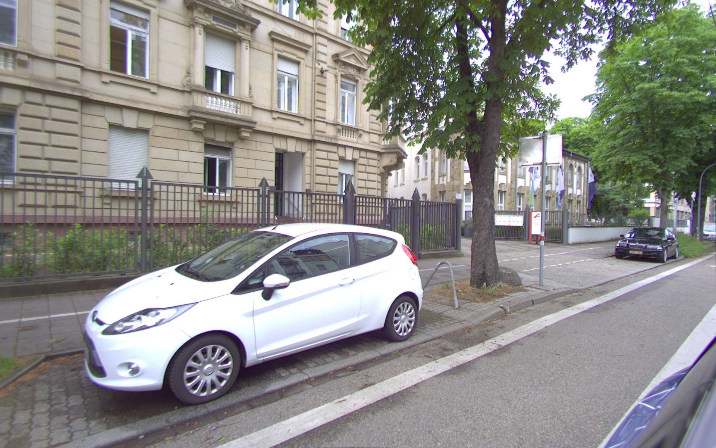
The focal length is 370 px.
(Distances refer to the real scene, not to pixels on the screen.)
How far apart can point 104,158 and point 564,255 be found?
1729 centimetres

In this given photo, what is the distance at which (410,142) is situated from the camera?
11.6 metres

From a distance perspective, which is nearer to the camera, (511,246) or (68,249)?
(68,249)

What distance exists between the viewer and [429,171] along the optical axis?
107 feet

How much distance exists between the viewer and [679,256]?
16.7 meters

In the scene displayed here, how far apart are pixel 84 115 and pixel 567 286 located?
14.1 m

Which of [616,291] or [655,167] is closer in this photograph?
[616,291]

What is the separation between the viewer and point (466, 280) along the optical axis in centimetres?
821

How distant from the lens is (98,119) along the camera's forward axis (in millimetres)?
11557

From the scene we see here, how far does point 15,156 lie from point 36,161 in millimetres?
546

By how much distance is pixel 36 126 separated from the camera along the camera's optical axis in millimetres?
10451

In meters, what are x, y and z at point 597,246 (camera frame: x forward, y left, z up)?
(19.85, -13.11, -1.37)

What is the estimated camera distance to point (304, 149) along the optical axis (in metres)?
16.5

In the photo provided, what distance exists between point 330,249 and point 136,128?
36.2 ft

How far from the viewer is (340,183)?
18552 mm

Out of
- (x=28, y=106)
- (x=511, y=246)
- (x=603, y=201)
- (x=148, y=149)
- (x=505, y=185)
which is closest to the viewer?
(x=28, y=106)

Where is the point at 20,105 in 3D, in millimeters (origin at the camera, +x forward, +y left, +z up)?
(10268, 9228, 3056)

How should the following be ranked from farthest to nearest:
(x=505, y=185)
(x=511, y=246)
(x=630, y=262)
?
(x=505, y=185), (x=511, y=246), (x=630, y=262)

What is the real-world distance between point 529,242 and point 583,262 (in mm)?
7388

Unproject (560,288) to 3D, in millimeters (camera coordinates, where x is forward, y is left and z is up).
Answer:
(8002, -4473, -1430)

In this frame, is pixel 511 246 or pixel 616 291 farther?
pixel 511 246

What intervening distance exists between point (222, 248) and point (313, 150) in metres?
12.6

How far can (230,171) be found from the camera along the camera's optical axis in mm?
14618
